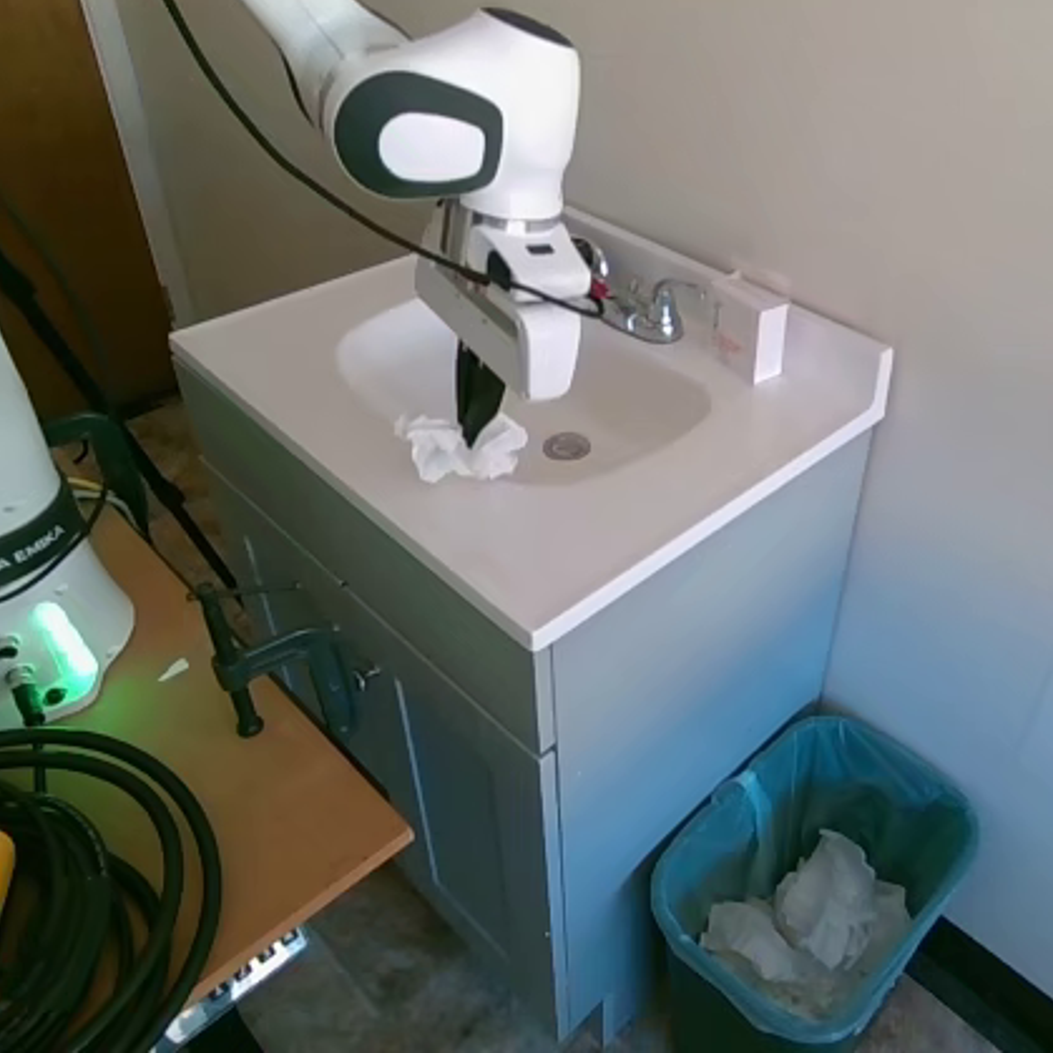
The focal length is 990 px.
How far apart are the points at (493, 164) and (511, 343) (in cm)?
13.3
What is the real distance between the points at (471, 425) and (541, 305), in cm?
16.1
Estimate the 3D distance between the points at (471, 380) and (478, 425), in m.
0.043
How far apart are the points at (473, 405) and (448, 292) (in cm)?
9.5
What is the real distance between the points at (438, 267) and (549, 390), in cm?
16.7
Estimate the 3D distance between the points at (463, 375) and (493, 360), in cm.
6.9
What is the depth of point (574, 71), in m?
0.692
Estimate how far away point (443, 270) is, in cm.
81.5
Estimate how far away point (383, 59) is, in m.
0.635
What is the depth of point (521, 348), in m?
0.732
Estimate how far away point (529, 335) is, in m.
0.713
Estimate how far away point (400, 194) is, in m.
0.666
